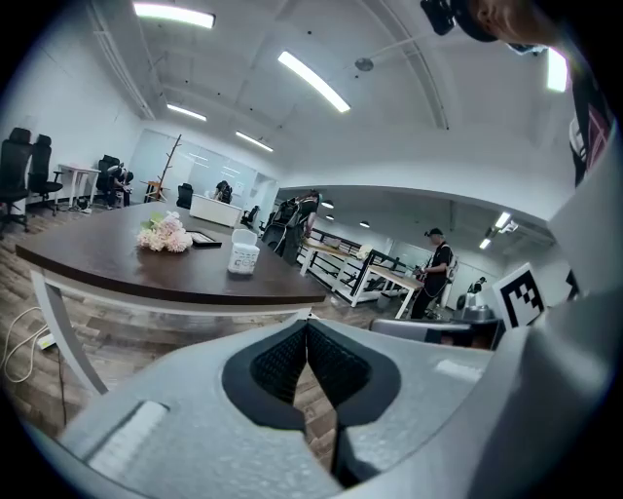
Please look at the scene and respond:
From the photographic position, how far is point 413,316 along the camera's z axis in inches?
91.39

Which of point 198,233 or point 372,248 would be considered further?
point 372,248

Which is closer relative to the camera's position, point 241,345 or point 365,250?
point 241,345

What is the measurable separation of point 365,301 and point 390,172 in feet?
8.285

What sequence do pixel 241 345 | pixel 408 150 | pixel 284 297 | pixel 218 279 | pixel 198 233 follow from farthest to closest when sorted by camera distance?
pixel 408 150
pixel 198 233
pixel 284 297
pixel 218 279
pixel 241 345

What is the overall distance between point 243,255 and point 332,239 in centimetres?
250.9

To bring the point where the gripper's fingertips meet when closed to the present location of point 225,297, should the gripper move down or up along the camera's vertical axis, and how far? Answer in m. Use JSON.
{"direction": "down", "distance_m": 0.048}

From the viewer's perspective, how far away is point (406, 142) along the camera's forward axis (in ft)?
6.763

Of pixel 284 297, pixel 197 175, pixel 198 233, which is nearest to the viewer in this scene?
pixel 284 297

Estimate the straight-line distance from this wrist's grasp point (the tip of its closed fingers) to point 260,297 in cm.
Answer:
24.4

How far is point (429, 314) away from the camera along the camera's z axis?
301.7cm

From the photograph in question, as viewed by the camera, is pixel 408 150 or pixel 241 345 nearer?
pixel 241 345

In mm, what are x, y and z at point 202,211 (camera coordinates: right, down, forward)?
(-708, -239, 849)

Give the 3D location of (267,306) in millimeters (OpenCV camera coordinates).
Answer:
(-103, 147, 343)

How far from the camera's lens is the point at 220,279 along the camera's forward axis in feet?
1.021

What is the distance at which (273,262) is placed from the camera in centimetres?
58.4

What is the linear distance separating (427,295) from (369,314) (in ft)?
3.753

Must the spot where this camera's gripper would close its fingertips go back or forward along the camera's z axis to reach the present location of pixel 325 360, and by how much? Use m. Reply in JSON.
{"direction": "back", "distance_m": 0.030}

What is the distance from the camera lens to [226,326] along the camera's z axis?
1032 millimetres

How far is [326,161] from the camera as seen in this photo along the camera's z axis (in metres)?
3.716

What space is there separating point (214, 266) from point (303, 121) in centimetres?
443.5

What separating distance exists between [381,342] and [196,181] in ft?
17.837

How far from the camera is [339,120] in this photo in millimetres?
2774

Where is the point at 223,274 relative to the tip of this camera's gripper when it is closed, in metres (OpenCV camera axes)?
(-0.222, 0.014, 0.227)

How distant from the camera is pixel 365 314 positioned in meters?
2.198

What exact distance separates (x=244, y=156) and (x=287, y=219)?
4.224 meters

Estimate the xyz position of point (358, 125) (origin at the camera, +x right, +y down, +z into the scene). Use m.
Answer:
(1.149, -2.810, 2.704)
